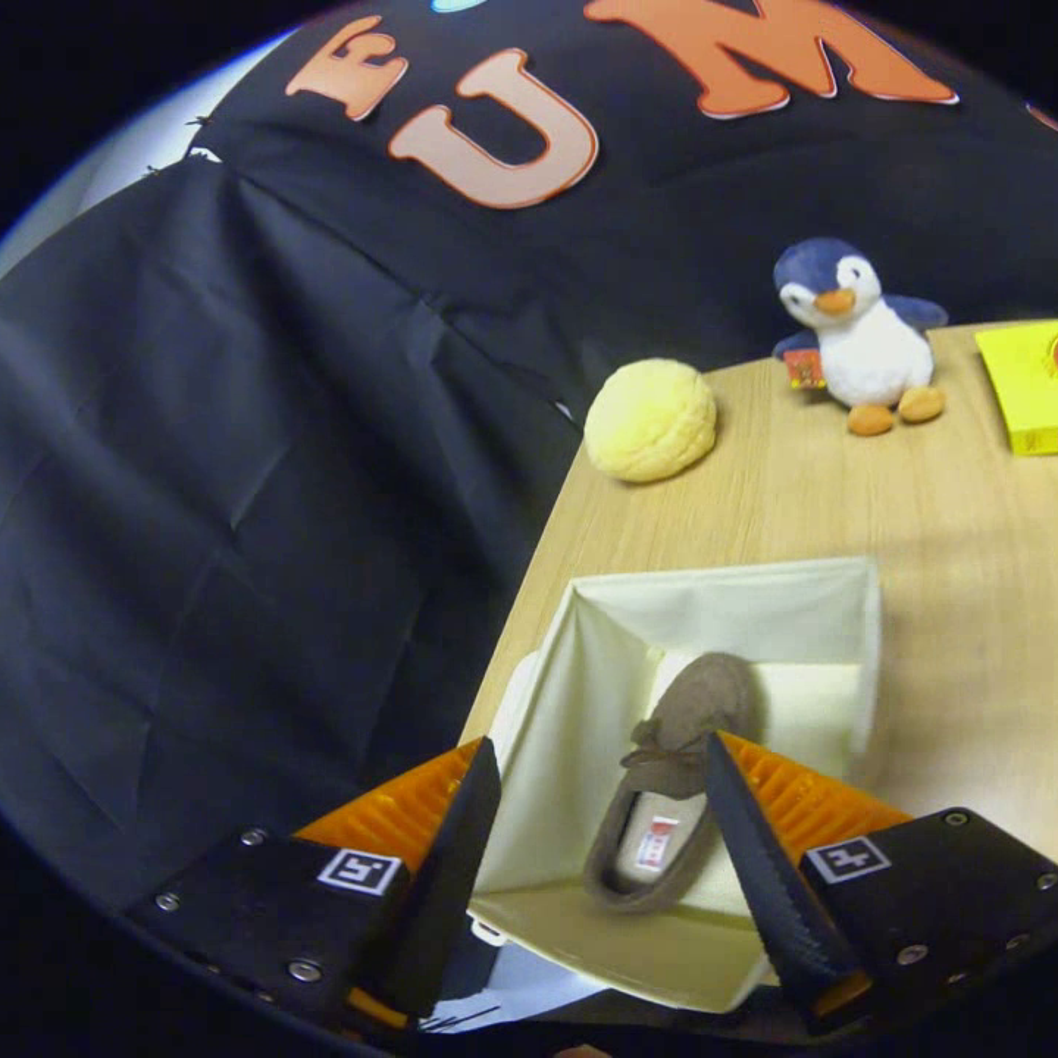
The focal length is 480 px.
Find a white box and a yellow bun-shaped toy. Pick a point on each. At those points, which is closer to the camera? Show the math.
White box: at (789, 614), depth ≈ 25.7 cm
Yellow bun-shaped toy: at (651, 413), depth ≈ 48.1 cm
Depths: 25.7 < 48.1
Closer: white box
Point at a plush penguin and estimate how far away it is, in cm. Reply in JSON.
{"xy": [873, 350], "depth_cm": 35.3}
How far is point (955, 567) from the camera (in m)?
0.30
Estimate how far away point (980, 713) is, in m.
0.23
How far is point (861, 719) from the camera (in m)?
0.17
